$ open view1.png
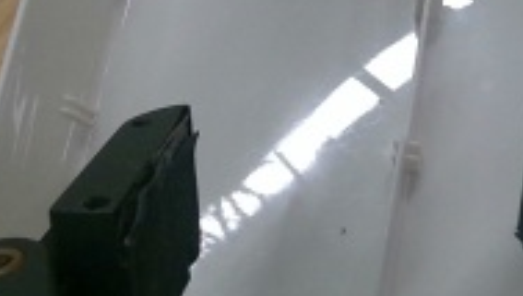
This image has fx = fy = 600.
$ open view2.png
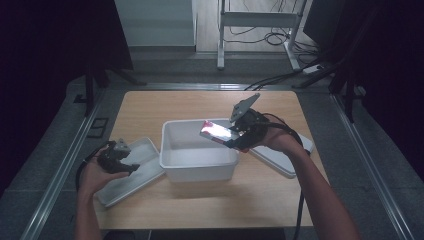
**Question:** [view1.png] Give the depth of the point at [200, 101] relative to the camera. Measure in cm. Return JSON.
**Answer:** {"answer_cm": 15.9}

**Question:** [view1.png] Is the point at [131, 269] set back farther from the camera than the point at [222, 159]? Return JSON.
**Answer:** {"answer": false}

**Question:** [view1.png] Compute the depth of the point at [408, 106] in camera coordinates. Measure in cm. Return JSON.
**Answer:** {"answer_cm": 14.7}

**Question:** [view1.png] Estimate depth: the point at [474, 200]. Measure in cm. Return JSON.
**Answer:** {"answer_cm": 13.8}

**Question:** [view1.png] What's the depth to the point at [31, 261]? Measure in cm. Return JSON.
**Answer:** {"answer_cm": 7.6}

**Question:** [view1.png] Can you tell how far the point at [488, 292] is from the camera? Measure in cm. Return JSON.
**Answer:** {"answer_cm": 13.2}

